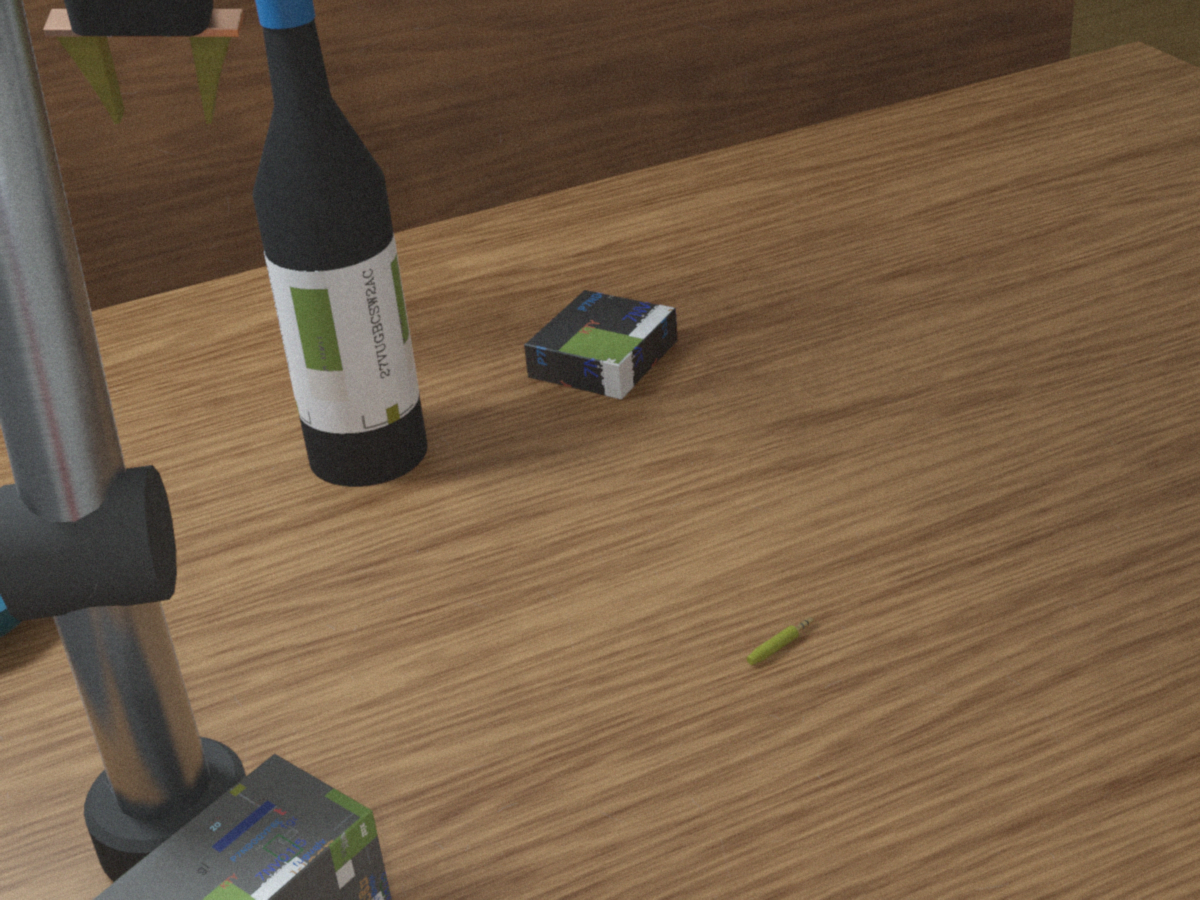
Is the plug at <777, 642> less than 70 inches out from the lens? (Y/N)
Y

At what distance from the camera does the point at <1091, 414> appear in inches?
40.2

The bottle at <333, 269>: more than 55 inches from the lens or not? (Y/N)
N

